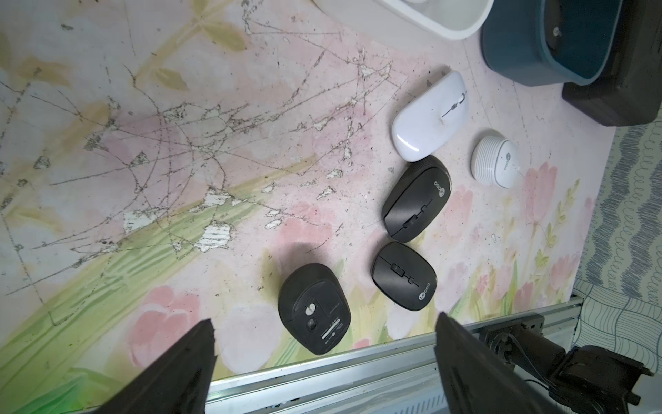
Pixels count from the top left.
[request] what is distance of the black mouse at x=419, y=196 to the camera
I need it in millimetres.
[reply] Approximately 245 mm.
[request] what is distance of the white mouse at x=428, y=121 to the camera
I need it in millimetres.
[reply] Approximately 237 mm.
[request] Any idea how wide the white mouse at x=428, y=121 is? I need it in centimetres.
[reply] Best guess: 5.6 cm.
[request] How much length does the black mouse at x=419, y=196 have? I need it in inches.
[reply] Best guess, 3.6 in.
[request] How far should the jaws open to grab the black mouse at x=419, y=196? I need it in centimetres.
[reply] The black mouse at x=419, y=196: about 5.7 cm.
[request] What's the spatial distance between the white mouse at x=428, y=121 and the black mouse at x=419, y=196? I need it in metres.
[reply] Close to 0.072 m.
